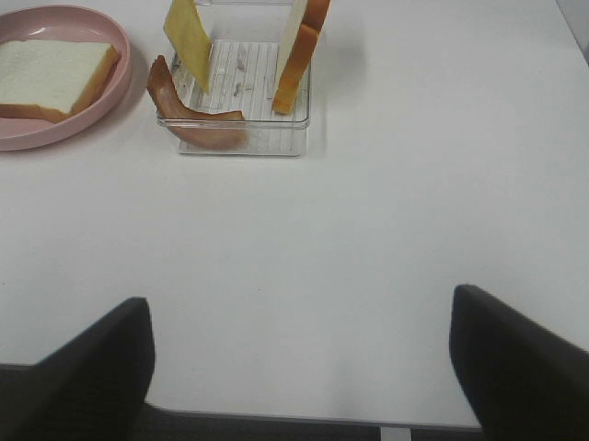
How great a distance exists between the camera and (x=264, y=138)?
0.412 metres

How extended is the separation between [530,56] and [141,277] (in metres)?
0.460

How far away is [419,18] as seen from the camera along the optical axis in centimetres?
54.7

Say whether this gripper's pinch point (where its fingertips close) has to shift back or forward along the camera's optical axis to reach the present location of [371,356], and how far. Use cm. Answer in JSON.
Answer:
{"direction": "forward", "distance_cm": 20.4}

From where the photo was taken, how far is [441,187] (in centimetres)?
40.7

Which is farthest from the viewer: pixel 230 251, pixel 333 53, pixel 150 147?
pixel 333 53

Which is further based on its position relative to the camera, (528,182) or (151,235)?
(528,182)

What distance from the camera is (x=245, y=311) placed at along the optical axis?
1.130ft

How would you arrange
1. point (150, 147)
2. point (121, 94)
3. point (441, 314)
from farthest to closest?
point (121, 94) > point (150, 147) > point (441, 314)

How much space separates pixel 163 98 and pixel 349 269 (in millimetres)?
212

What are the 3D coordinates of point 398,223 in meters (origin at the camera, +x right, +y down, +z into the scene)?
(0.088, 0.017, 0.387)

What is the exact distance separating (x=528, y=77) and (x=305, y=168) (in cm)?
26.5

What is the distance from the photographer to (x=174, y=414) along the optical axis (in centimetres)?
30.6

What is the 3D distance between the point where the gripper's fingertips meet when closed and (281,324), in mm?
226

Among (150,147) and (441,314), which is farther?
(150,147)

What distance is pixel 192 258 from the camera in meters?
0.371

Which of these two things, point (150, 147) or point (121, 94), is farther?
point (121, 94)

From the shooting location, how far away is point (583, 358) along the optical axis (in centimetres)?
8.2

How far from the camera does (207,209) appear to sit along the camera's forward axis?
15.65 inches

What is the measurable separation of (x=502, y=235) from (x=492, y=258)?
25mm

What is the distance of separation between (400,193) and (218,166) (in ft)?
0.548

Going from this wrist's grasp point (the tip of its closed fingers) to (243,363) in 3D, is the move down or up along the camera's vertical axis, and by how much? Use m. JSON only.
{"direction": "down", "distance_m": 0.081}

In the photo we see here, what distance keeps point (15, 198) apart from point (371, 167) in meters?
0.317

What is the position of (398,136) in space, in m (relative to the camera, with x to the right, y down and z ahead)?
(0.100, -0.065, 0.443)

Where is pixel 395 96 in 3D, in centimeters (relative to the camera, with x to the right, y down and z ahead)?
(10.4, -11.1, 47.5)

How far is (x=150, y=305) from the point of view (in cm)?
34.8

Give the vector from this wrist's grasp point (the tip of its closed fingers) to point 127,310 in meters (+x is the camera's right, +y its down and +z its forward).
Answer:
(-0.038, -0.007, -0.015)
